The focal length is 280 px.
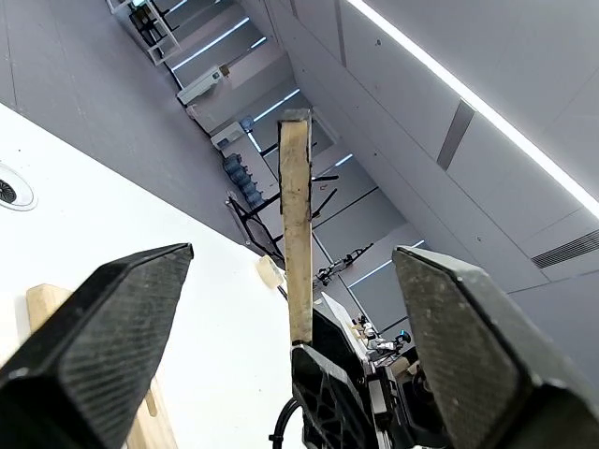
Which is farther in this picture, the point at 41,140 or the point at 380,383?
the point at 41,140

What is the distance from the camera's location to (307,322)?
5.17 inches

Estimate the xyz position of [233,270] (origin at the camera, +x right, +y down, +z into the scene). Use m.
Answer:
(-0.173, 0.082, 0.736)

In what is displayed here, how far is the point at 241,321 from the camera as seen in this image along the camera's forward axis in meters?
0.61

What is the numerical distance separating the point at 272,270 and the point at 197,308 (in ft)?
1.72

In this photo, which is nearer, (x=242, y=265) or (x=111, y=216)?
(x=111, y=216)

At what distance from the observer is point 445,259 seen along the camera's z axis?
7.4cm

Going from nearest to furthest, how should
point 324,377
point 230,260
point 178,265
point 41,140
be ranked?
point 178,265 < point 324,377 < point 41,140 < point 230,260

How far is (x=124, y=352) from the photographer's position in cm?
6.1

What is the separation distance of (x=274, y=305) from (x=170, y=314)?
842 millimetres

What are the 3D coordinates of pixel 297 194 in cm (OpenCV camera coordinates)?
(-0.1, -1.8, 10.9)

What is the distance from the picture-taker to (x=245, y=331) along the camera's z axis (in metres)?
0.59

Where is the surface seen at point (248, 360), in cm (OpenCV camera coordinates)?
(-9.7, 22.9, 53.4)

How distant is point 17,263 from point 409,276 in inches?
12.45

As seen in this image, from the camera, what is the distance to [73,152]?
401 mm

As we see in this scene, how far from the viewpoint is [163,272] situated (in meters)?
0.08

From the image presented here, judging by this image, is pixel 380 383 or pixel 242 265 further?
pixel 242 265

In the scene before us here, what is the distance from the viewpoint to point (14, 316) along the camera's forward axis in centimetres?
21.4

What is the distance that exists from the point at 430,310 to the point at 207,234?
689 millimetres

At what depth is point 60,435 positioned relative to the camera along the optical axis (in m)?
0.04

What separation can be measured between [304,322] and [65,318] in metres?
0.09

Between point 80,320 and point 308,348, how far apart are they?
0.10m

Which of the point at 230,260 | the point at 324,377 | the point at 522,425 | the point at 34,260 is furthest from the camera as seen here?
the point at 230,260
